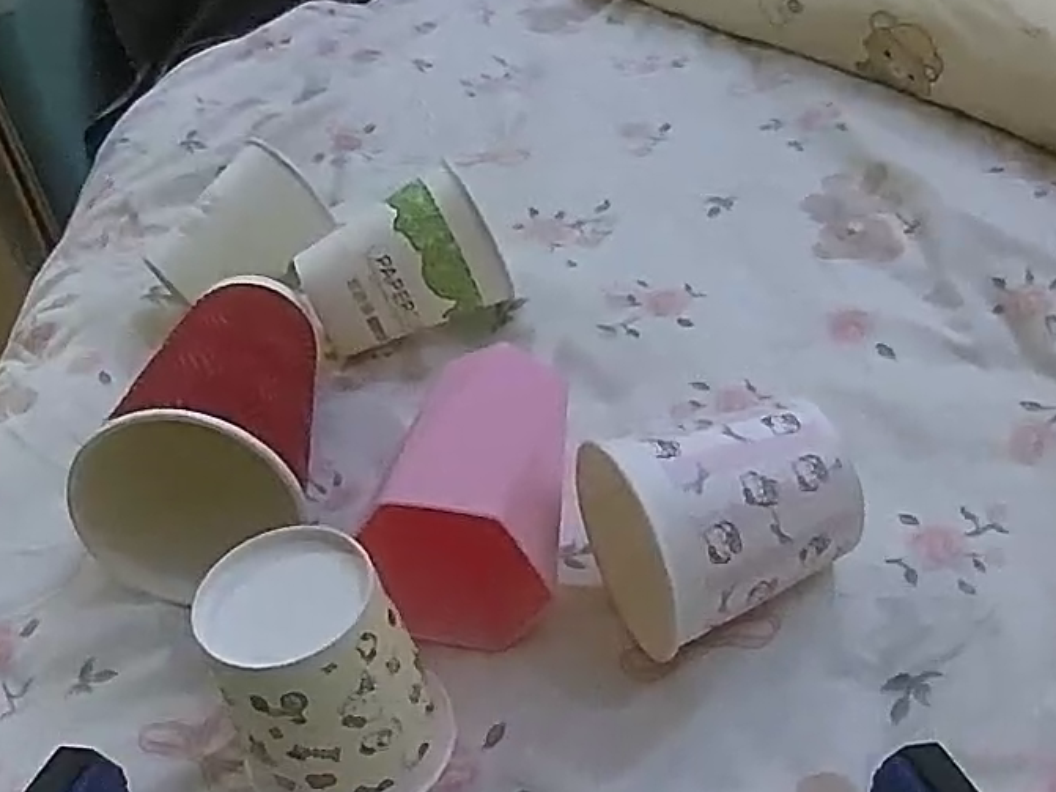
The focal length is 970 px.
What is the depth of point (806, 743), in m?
0.273
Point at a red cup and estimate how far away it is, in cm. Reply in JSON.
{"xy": [200, 460], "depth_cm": 31.7}
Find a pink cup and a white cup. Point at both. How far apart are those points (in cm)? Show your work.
Pink cup: pixel (461, 531), depth ≈ 28.8 cm
White cup: pixel (707, 525), depth ≈ 26.5 cm
Offset in the image plane ≈ 6.9 cm
Depth offset = 28.8 − 26.5 = 2.3 cm
Straight-line distance = √(offset in the image plane² + depth offset²) = √(6.9² + 2.3²) = 7.3 cm
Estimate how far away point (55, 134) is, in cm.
60.4
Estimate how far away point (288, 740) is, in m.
0.261
